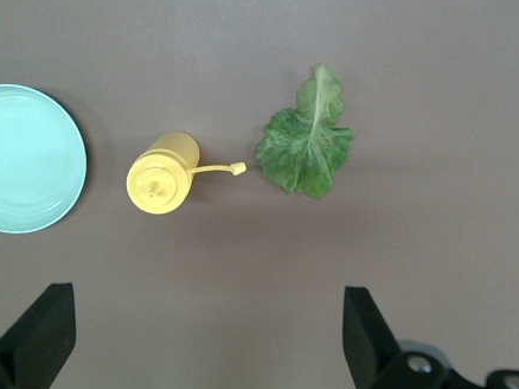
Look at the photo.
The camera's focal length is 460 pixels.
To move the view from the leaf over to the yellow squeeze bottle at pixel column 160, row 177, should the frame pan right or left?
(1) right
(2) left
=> (2)
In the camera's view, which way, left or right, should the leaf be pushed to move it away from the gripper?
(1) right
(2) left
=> (1)
